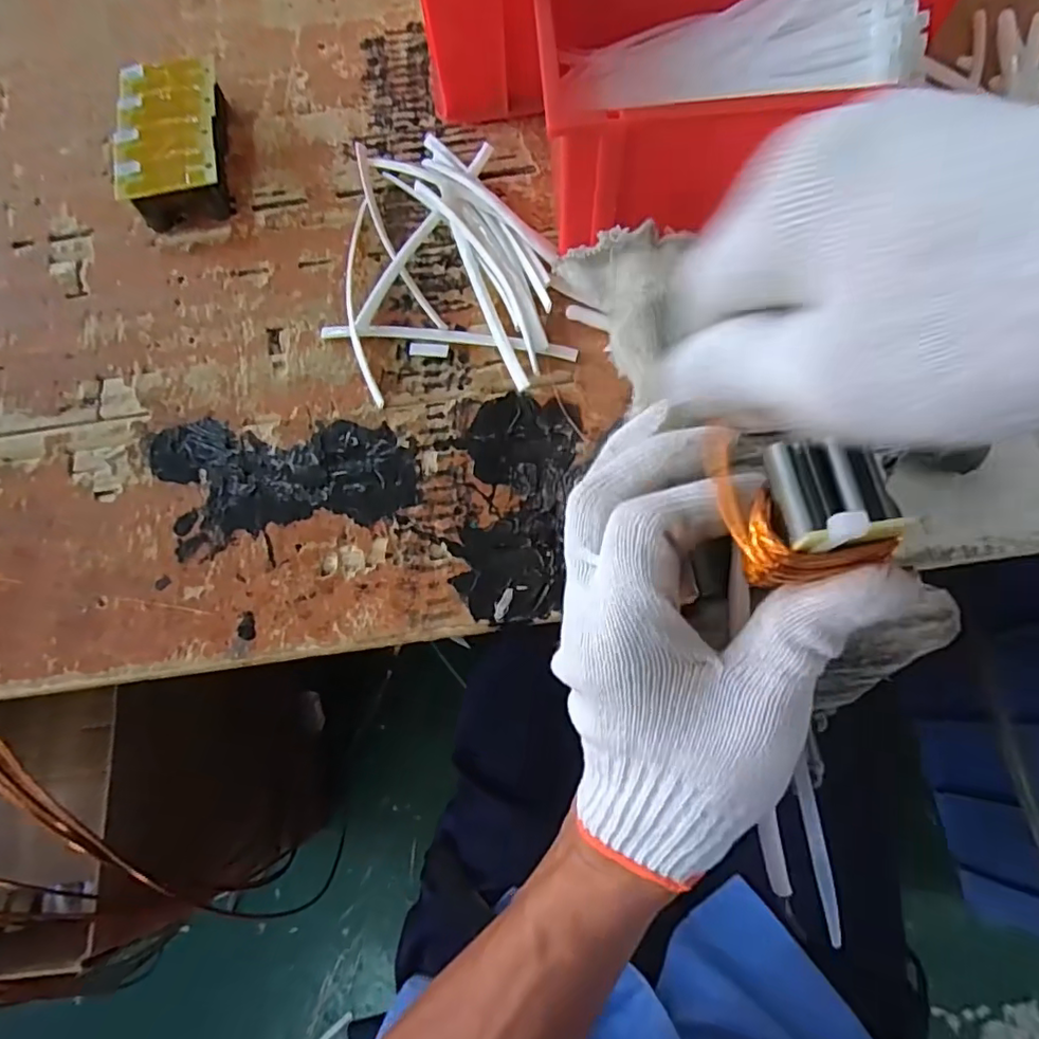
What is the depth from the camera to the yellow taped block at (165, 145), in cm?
45.5
